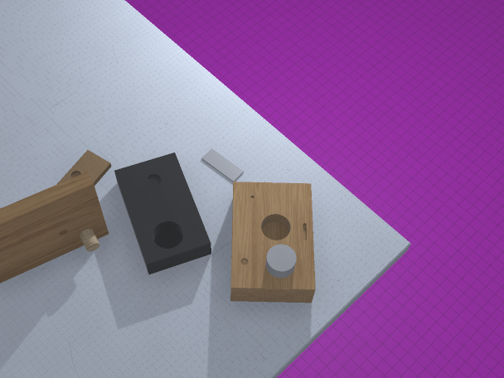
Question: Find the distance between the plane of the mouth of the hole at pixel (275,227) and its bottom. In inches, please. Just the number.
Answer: 1.1

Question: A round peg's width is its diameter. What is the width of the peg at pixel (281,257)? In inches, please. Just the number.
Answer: 1.7

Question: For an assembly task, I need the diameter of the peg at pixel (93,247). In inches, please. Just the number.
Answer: 0.8

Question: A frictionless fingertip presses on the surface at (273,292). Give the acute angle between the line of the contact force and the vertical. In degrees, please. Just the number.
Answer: 88

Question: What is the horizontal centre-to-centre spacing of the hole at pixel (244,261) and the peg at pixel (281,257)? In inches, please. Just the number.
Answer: 2.0

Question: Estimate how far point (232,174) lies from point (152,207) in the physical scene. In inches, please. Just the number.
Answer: 6.0

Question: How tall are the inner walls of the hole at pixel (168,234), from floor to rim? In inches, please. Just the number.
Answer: 1.0

